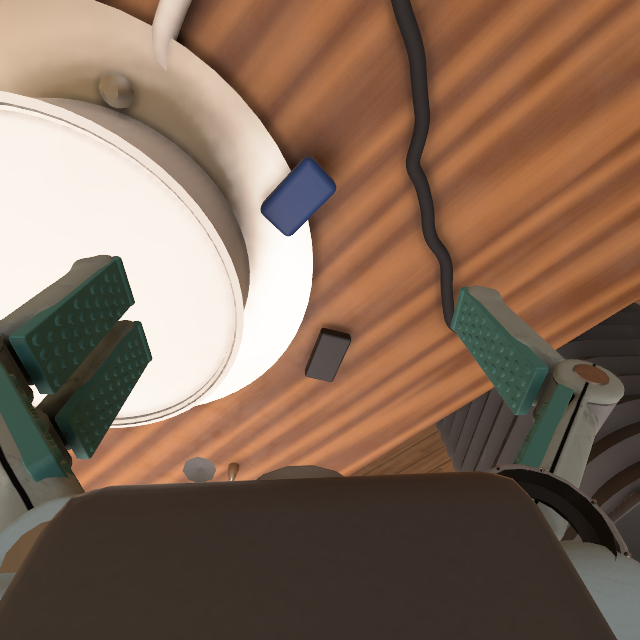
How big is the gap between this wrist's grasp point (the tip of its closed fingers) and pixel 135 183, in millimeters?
161

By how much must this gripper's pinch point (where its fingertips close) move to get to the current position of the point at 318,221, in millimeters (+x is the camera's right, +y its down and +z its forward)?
(6, -87, 187)

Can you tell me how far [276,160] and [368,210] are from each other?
92mm

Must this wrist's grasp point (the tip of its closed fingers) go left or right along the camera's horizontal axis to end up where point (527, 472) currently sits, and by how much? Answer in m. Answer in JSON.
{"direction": "right", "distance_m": 0.036}

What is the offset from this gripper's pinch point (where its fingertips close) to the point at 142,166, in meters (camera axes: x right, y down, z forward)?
(-0.100, -0.089, 0.077)

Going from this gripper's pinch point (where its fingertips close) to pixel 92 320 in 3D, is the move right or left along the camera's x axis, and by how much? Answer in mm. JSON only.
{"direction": "left", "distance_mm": 59}

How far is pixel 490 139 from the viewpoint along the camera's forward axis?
0.952 ft

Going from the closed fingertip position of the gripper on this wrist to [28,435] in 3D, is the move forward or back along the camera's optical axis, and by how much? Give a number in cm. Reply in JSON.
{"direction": "back", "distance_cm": 7.8}

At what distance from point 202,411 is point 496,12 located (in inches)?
18.71

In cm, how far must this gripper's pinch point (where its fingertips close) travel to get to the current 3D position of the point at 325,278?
22.1

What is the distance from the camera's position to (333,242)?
331 millimetres

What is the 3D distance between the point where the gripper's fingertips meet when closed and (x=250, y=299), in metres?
0.22

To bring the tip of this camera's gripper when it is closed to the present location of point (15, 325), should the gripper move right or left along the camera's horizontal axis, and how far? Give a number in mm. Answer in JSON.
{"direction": "left", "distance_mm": 65}

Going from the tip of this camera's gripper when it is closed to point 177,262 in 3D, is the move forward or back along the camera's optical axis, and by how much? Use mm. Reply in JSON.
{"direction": "forward", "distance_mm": 116}

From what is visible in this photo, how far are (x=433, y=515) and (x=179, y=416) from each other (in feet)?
1.56

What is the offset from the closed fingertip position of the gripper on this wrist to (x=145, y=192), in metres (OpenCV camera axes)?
(-0.104, -0.077, 0.089)

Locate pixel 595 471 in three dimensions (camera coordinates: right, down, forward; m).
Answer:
(0.312, 0.172, 0.392)

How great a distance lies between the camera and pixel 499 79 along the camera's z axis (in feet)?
0.88

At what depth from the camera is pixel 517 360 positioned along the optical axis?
0.323 ft

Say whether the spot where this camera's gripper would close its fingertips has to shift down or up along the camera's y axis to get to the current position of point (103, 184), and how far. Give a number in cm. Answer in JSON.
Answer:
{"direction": "up", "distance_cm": 8.1}
